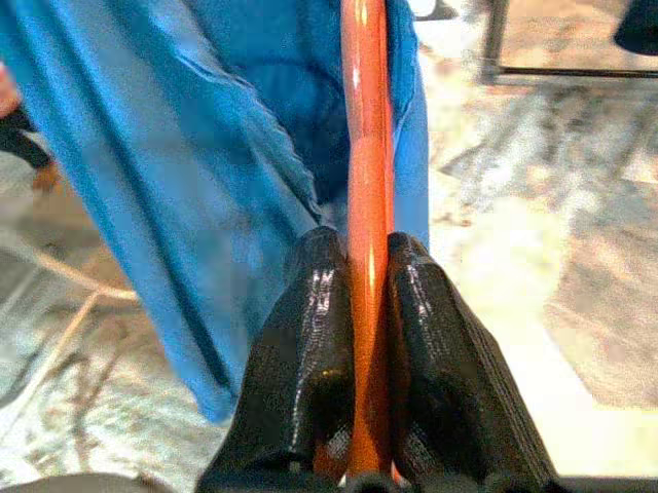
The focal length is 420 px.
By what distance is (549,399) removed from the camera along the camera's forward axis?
73.5 centimetres

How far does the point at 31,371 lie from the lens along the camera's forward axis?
99.2cm

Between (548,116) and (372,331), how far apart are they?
3.900 ft

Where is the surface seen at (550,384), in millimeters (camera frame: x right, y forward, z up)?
(397, 747, -253)

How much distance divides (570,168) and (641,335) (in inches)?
15.66

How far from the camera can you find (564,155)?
3.238ft

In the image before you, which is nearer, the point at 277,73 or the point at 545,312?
the point at 277,73

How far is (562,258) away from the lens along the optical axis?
858 millimetres

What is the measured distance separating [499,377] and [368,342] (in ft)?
0.070

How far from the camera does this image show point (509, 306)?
83.1cm

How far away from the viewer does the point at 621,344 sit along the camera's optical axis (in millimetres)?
755

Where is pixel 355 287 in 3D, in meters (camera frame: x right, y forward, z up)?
(0.005, 0.077, -0.008)

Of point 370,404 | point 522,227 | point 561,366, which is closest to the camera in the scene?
point 370,404

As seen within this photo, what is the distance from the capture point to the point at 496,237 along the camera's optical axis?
0.912 m

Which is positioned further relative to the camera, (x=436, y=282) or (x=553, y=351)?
(x=553, y=351)

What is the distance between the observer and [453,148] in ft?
3.530

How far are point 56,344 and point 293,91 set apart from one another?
1.123 m

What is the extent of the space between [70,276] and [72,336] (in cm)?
24.0

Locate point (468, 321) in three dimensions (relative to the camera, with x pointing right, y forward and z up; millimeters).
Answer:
(22, 66, -12)

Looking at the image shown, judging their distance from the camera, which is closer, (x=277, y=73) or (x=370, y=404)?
(x=370, y=404)

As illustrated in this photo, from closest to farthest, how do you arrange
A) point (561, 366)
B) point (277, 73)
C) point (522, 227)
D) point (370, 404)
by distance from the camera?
point (370, 404) < point (277, 73) < point (561, 366) < point (522, 227)

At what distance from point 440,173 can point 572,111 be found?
1.237ft

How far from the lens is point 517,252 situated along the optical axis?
34.80 inches
